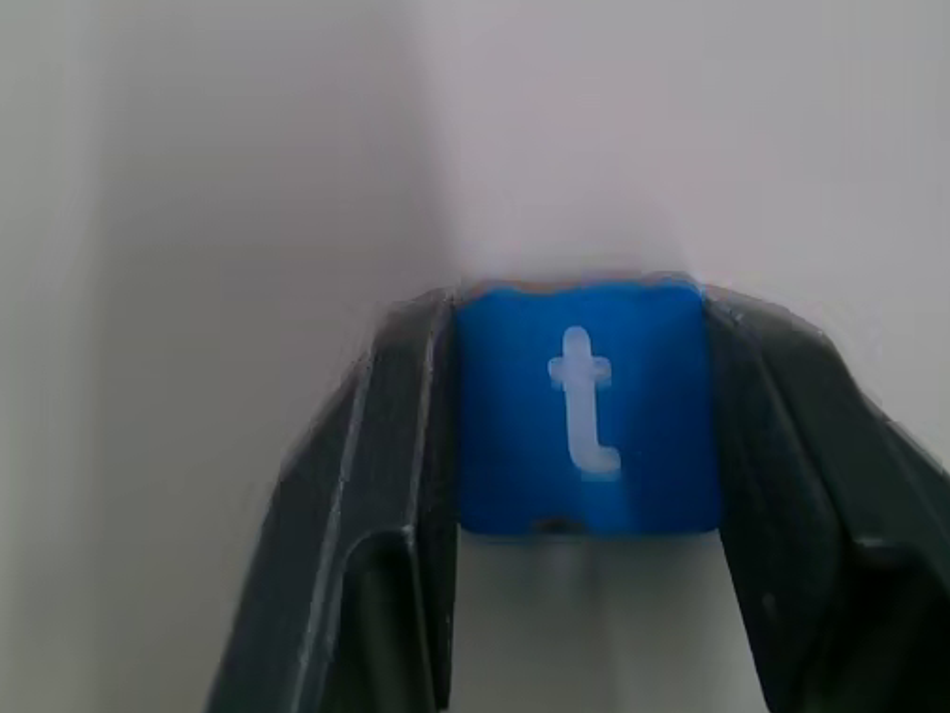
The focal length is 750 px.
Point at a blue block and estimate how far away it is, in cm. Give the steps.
Location: (584, 379)
Edge pixels: (582, 287), (590, 532)
Size in the image = √((590 - 582)² + (532 - 287)²) = 245 px
Real size ≈ 3.1 cm
Distance from the camera = focal length · real size / size in the image = 750 · 3.1 / 245 = 9.5 cm
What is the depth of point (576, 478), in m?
0.090
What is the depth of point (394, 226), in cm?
10.6
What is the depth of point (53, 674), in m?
0.088
